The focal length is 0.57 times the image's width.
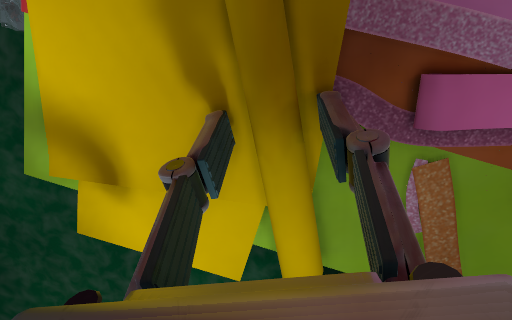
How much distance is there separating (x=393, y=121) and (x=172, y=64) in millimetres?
148

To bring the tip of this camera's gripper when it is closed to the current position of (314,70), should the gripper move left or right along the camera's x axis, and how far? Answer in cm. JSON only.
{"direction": "right", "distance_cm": 2.7}

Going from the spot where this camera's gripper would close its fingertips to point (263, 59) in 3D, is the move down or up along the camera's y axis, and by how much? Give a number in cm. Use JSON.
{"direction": "up", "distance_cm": 3.9}

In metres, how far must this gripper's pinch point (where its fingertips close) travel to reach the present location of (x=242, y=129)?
0.039

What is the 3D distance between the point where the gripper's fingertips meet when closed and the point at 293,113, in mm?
18

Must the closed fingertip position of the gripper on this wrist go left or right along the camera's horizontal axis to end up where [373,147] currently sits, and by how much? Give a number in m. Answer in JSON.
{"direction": "right", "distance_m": 0.035}

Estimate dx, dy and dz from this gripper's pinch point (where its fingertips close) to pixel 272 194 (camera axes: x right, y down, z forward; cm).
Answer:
(0.1, 3.8, 2.1)

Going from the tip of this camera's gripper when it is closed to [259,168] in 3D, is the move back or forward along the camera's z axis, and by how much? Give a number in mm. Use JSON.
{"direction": "forward", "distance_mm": 42}

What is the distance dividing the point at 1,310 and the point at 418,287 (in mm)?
1300

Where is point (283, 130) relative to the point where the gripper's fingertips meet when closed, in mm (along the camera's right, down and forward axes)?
(6, -2, 5)

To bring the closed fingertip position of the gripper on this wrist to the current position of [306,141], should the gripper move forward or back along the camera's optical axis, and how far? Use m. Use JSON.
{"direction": "forward", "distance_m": 0.032}

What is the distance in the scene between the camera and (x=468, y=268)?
0.227 m

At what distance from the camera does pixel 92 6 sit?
0.614ft

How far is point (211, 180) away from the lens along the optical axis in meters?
0.143

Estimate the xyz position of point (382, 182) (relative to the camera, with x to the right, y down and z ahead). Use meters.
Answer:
(0.045, 0.008, 0.106)

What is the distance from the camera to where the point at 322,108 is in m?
0.159

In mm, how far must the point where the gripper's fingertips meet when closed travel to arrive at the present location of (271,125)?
6

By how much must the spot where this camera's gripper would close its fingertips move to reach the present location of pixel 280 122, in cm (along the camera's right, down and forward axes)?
(0.4, -0.6, 0.3)

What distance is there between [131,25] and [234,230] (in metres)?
0.160

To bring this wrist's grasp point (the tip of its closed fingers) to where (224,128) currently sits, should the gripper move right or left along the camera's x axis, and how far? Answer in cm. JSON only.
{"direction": "left", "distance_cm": 2.9}
